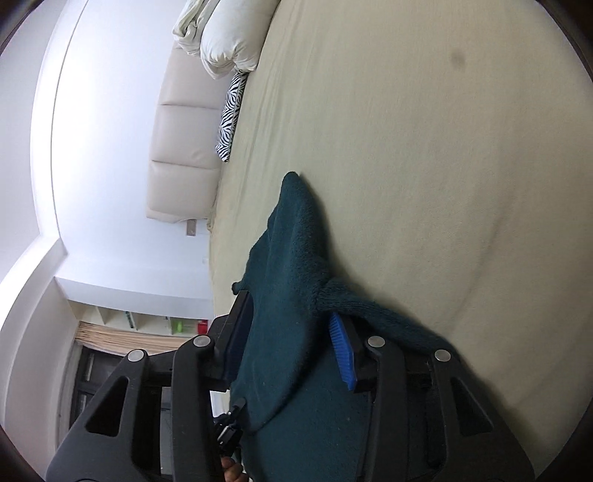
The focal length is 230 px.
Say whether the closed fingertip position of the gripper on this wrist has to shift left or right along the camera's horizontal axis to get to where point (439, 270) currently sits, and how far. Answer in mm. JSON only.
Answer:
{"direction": "right", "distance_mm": 54}

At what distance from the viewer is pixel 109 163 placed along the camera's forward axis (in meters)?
1.370

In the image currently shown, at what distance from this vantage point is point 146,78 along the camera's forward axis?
111.9 cm

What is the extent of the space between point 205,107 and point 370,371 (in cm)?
160.8

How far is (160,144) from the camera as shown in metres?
1.303

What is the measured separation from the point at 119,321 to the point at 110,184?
1.651m

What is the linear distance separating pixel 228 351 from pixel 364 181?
0.343 ft

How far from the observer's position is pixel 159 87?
119.7cm

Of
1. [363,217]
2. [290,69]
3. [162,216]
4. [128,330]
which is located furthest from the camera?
[128,330]

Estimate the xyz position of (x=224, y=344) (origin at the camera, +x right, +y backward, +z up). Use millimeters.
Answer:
(-26, -81, -41)

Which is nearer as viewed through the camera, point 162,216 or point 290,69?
point 290,69

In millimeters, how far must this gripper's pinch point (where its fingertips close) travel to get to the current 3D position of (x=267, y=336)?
54

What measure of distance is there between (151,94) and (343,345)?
1.914m

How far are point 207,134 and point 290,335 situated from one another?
1542 mm

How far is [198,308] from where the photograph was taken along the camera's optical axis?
1989 mm

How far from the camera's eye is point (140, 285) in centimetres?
200.1

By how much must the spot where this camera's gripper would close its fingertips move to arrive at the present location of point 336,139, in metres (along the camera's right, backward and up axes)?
(0.029, -0.013, 0.105)

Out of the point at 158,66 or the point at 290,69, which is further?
the point at 158,66

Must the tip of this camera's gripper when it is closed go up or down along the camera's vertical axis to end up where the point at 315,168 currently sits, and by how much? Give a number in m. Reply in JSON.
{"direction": "up", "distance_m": 0.091}

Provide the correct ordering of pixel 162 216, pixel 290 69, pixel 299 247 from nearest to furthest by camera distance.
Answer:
pixel 299 247 < pixel 290 69 < pixel 162 216

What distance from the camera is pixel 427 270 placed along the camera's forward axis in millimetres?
77

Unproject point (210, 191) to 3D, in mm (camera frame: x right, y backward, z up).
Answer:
(-594, -1583, 354)

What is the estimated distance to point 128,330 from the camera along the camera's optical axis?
6.950 ft

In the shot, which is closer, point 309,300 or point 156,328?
point 309,300

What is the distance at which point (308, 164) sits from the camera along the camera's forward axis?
178mm

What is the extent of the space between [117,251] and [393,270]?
2.462 meters

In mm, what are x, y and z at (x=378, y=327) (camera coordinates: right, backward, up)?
(37, -88, -37)
